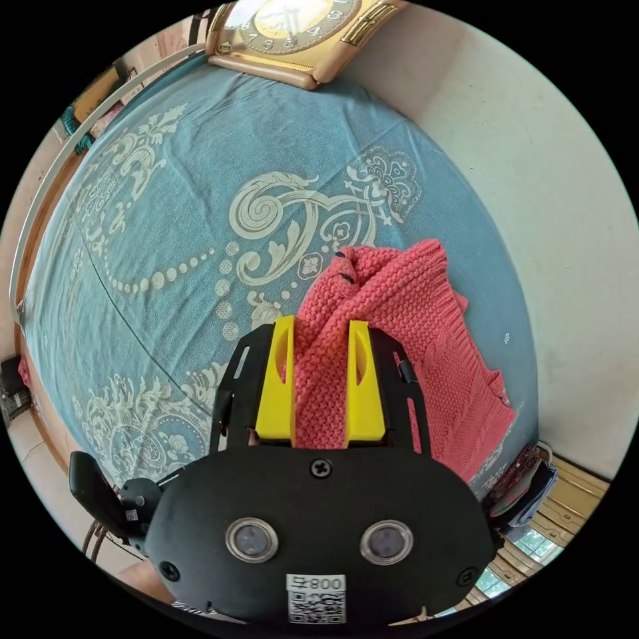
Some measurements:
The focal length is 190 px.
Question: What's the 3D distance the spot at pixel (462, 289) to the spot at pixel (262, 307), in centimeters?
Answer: approximately 30.8 centimeters

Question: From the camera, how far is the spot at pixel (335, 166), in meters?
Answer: approximately 0.196 meters

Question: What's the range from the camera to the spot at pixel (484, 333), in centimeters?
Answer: approximately 27.9 centimeters

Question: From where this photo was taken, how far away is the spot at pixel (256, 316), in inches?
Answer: approximately 7.0 inches

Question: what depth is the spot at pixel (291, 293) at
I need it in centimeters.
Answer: approximately 18.5 centimeters

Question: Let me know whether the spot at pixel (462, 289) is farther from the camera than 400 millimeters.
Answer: no

